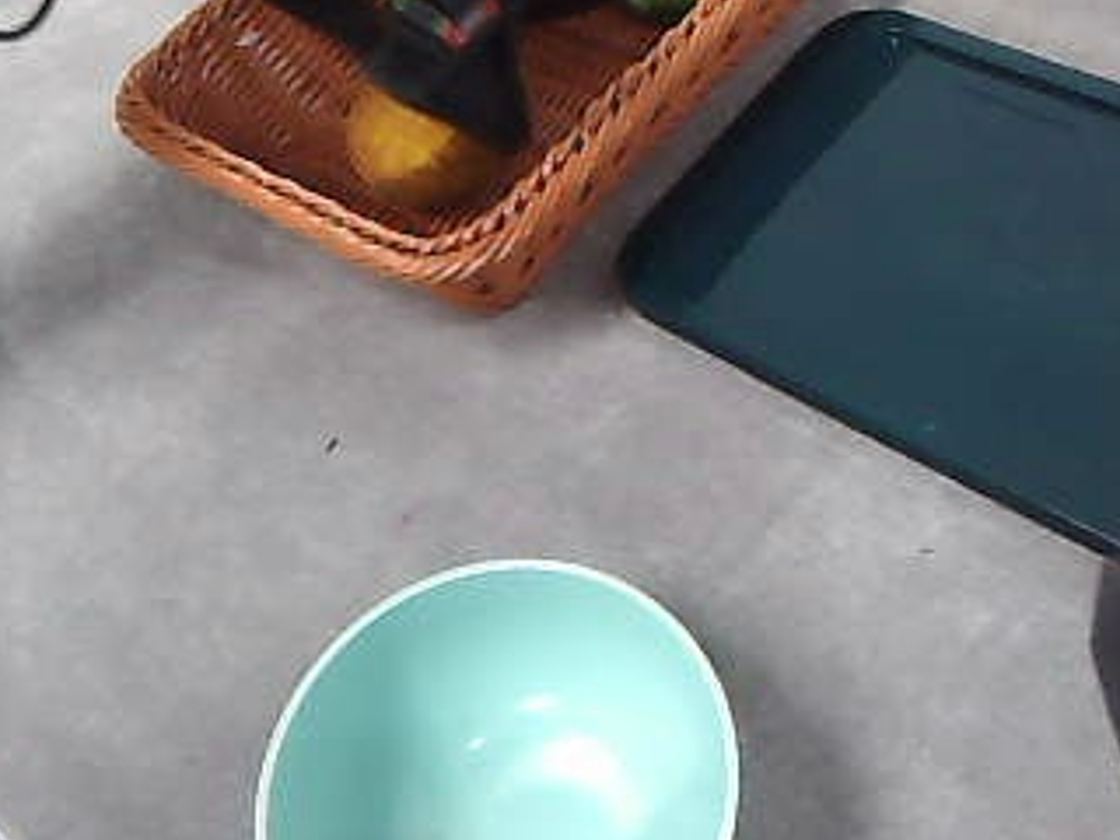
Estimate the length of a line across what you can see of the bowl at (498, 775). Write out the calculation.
Actual span ≈ 11.5 cm
Edges: (257, 808), (733, 808)
Span in the image = 733 - 257 = 476 px
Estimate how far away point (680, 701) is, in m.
0.400
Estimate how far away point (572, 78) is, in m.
0.609
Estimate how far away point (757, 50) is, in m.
0.611
